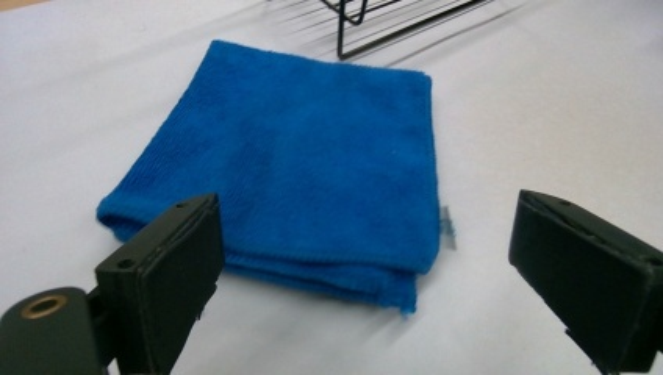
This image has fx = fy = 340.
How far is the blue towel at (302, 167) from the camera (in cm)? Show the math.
Physical size ≈ 15.6 cm
Edges: (154, 135), (437, 198)
Size in the image = √((437 − 154)² + (198 − 135)²) = 290 px
Distance = focal length × physical size ÷ size in the image = 340 × 15.6 ÷ 290 = 18.3 cm
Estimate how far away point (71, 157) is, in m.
0.197
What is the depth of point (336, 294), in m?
0.156
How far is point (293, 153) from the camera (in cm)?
18.9
